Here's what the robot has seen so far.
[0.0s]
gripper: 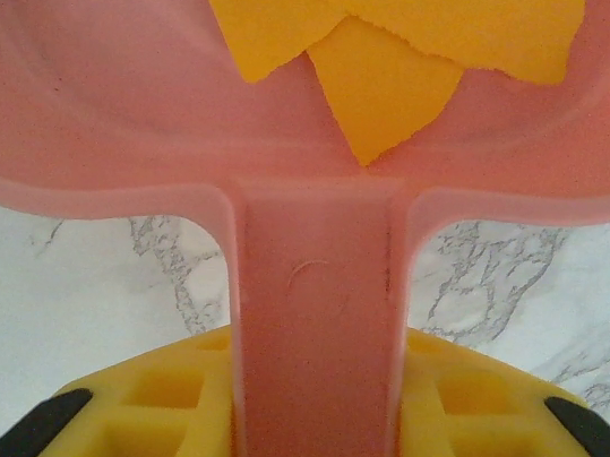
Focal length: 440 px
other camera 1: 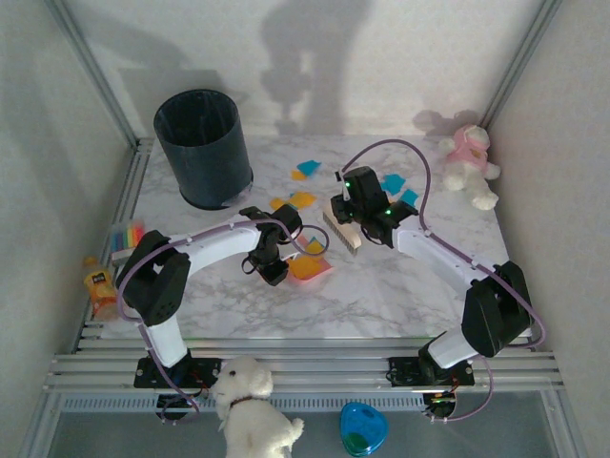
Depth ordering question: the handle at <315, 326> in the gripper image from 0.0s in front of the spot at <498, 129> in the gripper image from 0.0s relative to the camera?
yes

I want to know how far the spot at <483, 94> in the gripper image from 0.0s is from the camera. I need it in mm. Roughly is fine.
88 millimeters

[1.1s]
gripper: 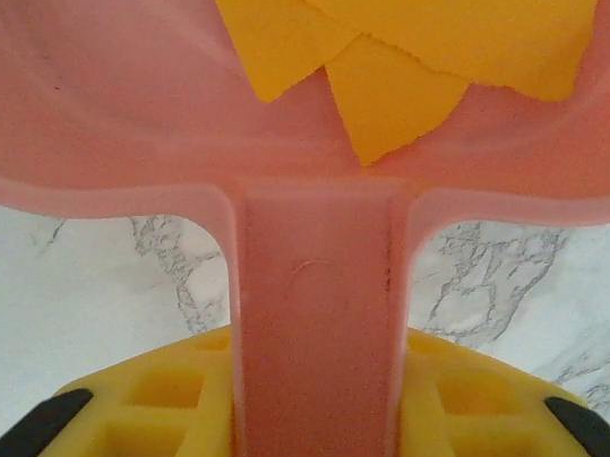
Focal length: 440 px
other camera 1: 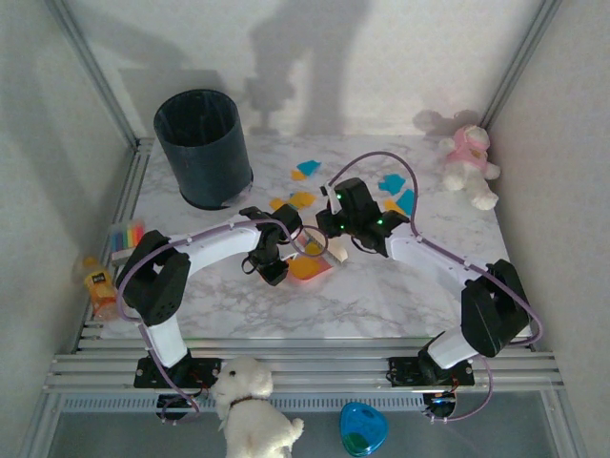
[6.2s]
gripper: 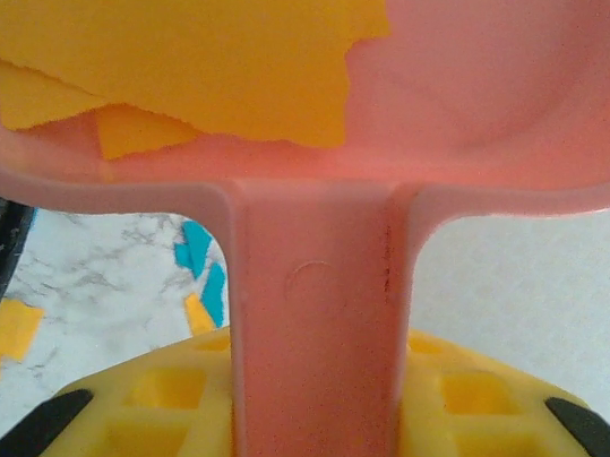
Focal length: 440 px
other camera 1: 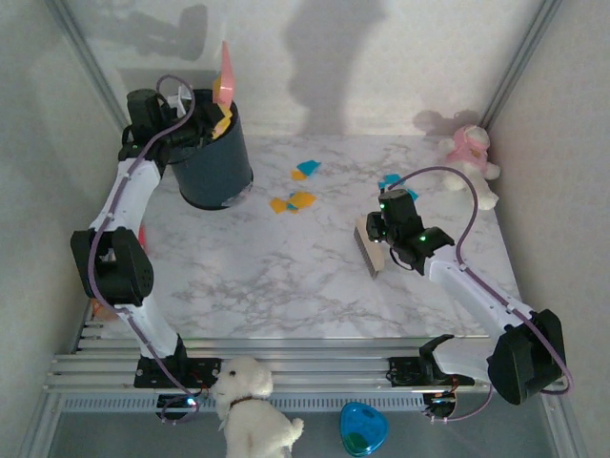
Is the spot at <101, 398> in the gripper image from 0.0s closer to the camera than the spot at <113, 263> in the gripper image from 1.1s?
yes

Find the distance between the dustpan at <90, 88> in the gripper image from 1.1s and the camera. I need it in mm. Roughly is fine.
89 millimeters

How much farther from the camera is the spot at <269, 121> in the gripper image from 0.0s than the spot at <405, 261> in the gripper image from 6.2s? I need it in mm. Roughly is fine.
29 millimeters

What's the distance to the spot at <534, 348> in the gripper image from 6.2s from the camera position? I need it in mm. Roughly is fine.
769 millimeters

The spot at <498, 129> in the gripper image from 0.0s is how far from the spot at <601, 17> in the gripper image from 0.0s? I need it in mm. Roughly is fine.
27 millimeters

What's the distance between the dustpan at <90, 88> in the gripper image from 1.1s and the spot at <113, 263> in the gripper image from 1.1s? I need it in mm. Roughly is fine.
55 millimeters

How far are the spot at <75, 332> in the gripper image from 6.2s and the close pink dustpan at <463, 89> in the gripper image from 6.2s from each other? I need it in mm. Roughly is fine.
444 millimeters

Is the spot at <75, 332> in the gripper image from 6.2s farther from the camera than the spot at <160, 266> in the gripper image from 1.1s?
yes

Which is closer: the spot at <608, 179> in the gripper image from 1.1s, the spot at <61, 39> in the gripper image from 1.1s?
the spot at <608, 179> in the gripper image from 1.1s

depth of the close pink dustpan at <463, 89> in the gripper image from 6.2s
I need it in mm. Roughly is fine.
85 millimeters

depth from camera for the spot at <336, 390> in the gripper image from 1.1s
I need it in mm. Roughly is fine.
72 millimeters

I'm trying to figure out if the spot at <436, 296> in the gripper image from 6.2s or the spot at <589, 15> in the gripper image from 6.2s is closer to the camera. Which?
the spot at <589, 15> in the gripper image from 6.2s

